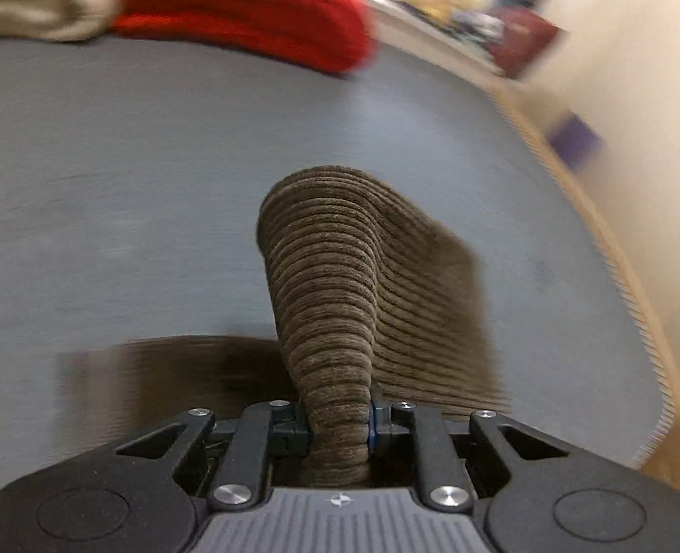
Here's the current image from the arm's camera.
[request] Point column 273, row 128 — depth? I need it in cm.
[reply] Looks like 54.5 centimetres.
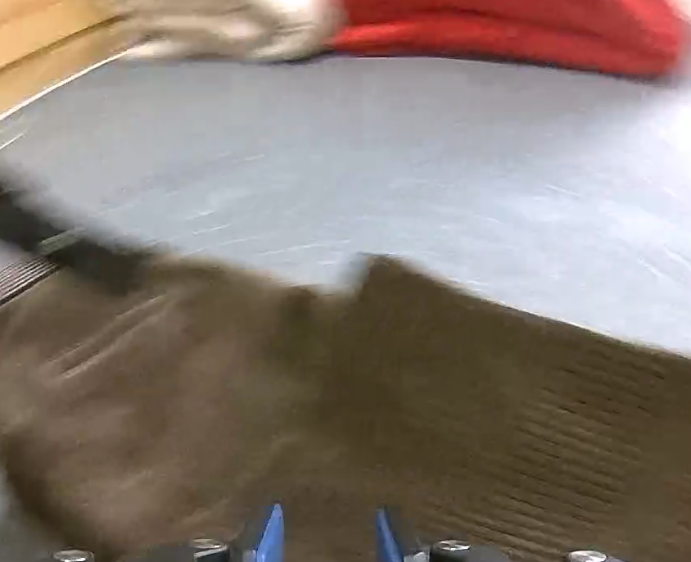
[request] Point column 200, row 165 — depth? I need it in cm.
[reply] Looks like 71.8 centimetres.
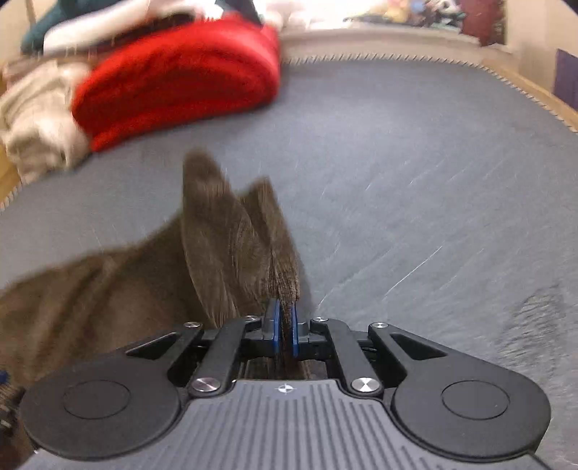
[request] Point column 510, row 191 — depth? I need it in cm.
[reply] Looks like 27.6 centimetres.
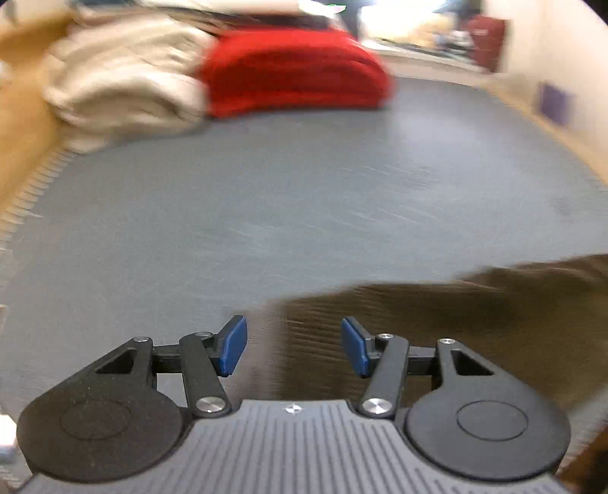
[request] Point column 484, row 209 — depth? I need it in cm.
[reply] Looks like 46.8 centimetres.
